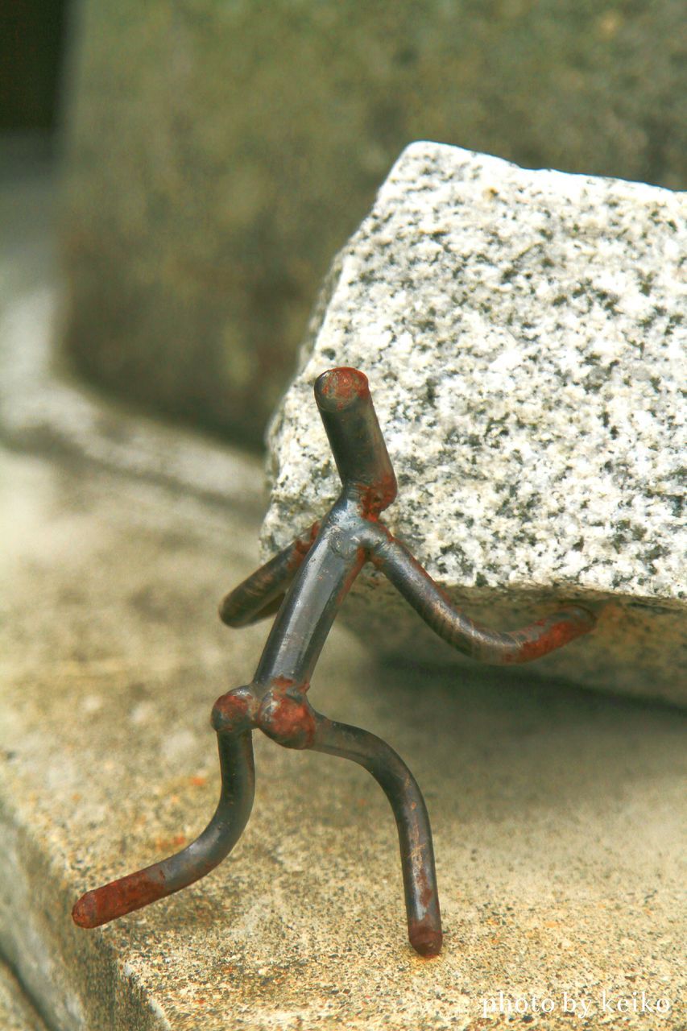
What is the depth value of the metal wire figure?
26.0 cm
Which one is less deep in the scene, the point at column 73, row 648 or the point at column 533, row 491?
The point at column 533, row 491
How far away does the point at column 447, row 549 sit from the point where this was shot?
27.6 cm
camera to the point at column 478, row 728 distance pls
33.4 cm
